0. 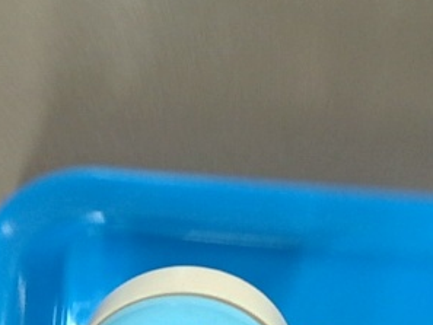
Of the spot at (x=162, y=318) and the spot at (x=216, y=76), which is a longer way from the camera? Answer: spot at (x=216, y=76)
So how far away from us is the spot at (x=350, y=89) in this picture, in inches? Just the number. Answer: 8.1
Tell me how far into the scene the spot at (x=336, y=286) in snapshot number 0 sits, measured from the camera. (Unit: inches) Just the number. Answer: 8.2
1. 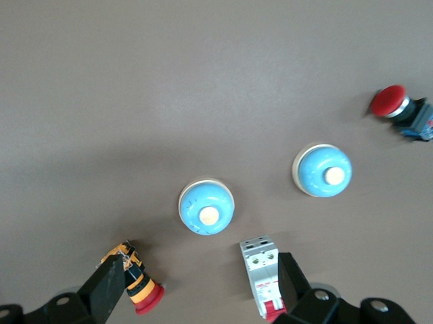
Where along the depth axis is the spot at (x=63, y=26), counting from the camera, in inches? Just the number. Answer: 10.5
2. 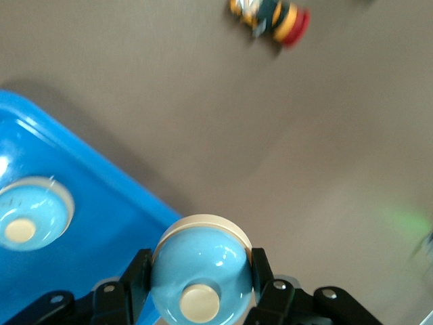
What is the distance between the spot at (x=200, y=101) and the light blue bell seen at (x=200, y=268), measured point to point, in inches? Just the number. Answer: 7.4
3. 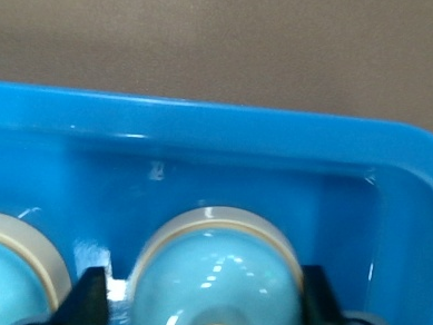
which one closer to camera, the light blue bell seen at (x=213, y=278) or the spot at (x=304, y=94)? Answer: light blue bell seen at (x=213, y=278)
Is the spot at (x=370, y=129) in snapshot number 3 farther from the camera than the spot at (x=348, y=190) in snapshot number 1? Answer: No.
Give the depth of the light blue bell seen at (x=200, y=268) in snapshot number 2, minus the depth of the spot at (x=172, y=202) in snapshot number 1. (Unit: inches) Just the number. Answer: -7.0
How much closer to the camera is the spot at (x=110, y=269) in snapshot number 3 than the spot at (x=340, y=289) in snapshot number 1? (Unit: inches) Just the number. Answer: 6.9
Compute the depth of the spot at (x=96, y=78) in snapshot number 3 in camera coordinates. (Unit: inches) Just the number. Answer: 6.3
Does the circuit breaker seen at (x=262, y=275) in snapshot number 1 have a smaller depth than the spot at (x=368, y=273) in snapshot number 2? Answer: Yes.
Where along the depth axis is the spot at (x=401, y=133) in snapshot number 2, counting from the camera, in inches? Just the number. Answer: 15.2
